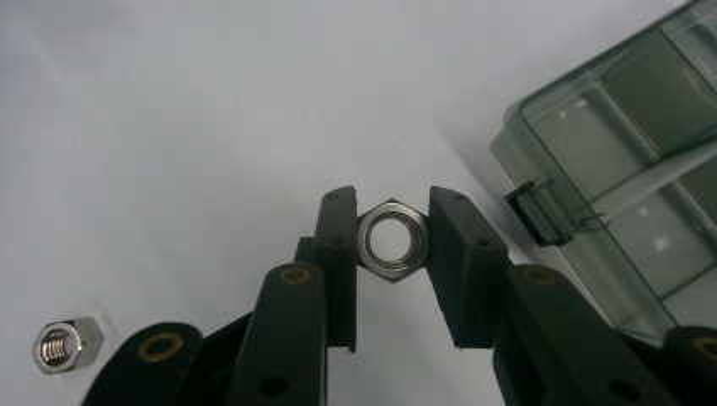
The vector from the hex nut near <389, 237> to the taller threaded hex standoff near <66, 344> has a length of 15 cm.
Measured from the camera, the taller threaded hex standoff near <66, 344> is 16 cm away.
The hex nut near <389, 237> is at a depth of 17 cm.
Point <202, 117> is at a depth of 18 cm.
